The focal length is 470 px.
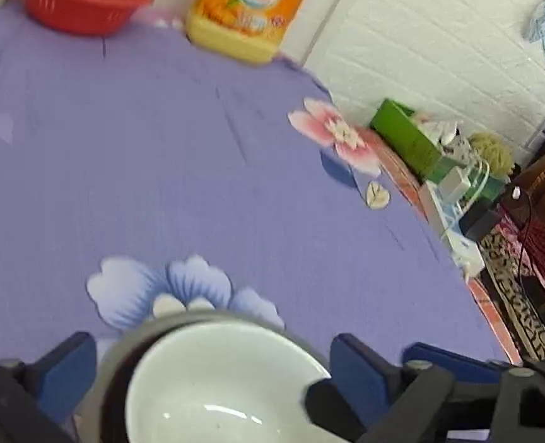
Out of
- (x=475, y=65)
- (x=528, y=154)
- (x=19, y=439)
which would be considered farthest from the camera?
(x=528, y=154)

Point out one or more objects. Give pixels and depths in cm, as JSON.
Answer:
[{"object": "white bowl", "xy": [226, 394], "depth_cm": 23.1}, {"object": "purple tablecloth", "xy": [17, 199], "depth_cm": 28.1}]

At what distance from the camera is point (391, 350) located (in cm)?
34.9

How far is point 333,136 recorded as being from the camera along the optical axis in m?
0.606

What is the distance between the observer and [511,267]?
2.712ft

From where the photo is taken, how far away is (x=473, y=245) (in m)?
0.722

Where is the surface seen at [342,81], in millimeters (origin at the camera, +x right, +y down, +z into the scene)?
(142, -277, 905)

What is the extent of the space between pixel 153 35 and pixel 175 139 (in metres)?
0.265

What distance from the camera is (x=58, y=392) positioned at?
10.4 cm

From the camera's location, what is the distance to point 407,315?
0.393m

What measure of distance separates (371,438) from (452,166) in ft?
2.840

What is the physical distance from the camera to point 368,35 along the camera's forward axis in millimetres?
847

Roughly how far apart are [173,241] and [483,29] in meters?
0.917

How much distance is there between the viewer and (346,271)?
397 mm

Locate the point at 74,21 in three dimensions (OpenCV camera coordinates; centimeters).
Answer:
(-22.7, -23.6, 48.1)

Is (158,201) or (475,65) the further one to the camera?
(475,65)

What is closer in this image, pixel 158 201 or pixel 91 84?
pixel 158 201

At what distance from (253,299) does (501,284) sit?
580 mm
